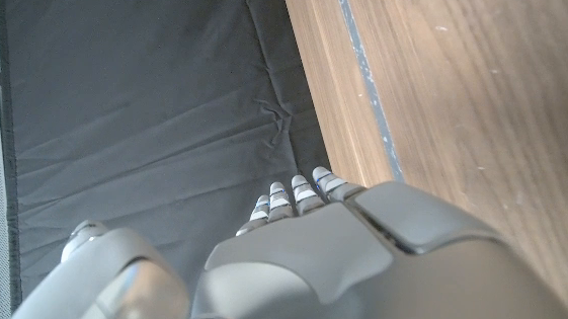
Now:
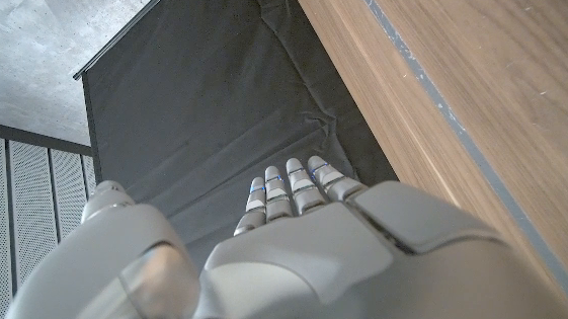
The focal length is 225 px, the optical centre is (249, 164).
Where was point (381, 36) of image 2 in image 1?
[346, 44]
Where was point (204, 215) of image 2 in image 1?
[135, 190]
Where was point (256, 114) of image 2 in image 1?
[211, 91]
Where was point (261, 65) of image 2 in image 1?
[225, 35]
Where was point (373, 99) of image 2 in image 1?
[328, 107]
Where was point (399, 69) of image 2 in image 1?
[356, 86]
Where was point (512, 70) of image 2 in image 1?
[459, 132]
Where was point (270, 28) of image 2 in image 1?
out of view
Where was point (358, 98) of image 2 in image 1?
[317, 101]
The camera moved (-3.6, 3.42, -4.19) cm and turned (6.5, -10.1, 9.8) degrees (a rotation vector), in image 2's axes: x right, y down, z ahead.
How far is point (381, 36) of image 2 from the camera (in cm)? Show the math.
In image 1: (346, 44)
Lens distortion: small, but non-square pixels can throw off triangulation
Estimated depth ≈ 31.0 cm
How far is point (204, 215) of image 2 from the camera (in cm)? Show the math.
In image 1: (135, 190)
Lens distortion: small
With the camera's turn undone = (135, 190) rotated by (-6.5, 10.1, -9.8) degrees = (187, 229)
Disparity in x = 187 - 204 = -17 px
Pixels from centre = 187 - 249 = -62 px
Depth = (focal length · move right - pixels from centre · move ahead) / disparity = (225 · (-3.6) - (-62) · (-4.19)) / (-17) = (-810 - 259.78) / (-17) = -1069.78 / (-17) = 62.9 cm
